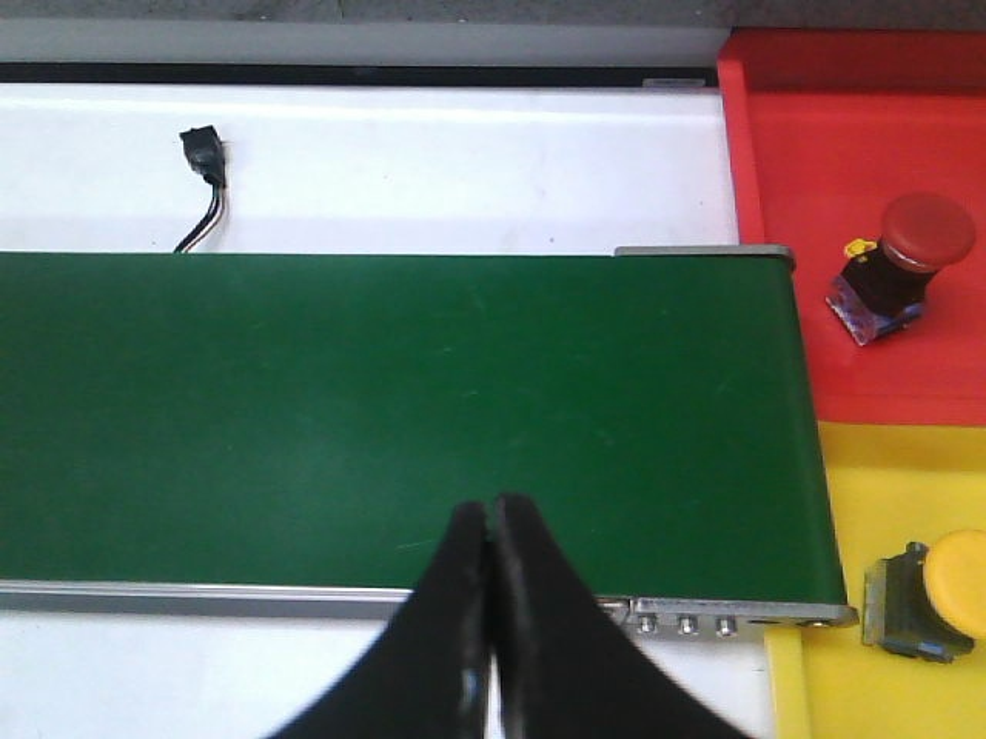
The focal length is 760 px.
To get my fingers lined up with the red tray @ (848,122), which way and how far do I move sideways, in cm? Just about 20.9 cm right.
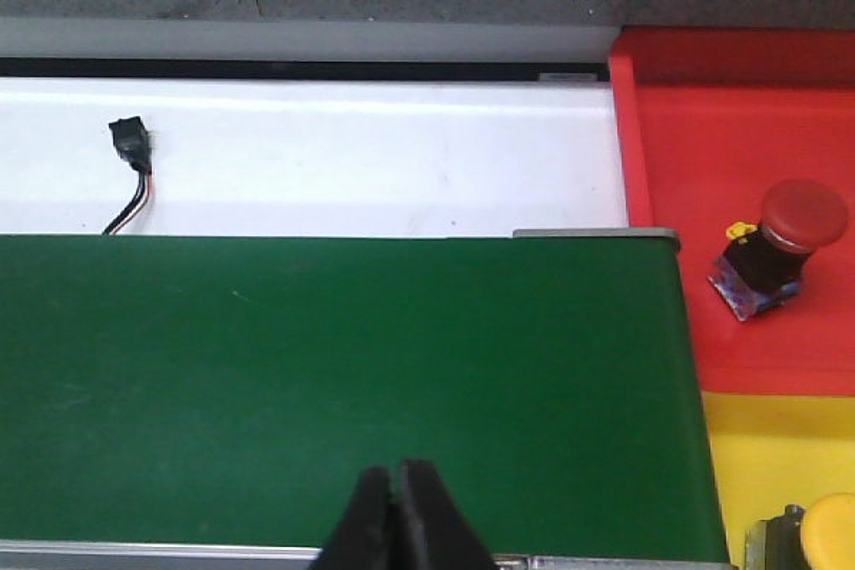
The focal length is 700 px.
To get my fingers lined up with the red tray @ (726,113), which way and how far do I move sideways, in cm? Just about 20.9 cm right.
